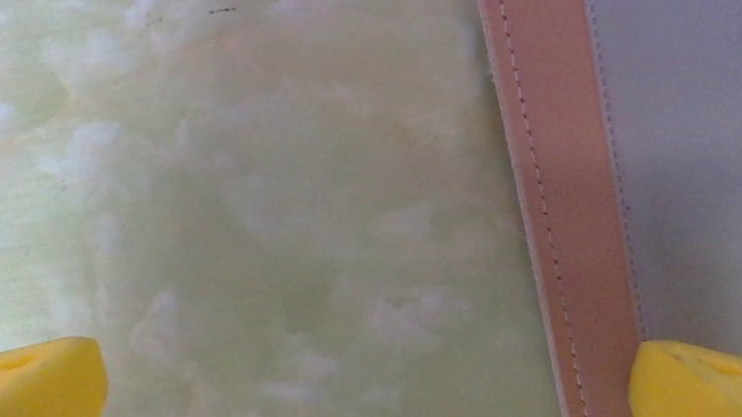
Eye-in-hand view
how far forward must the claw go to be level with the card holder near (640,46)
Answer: 1.0 inches.
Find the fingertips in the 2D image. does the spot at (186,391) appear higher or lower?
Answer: Lower.
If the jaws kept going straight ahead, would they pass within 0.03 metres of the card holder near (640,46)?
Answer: No.
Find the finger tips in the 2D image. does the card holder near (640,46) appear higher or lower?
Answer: Higher.
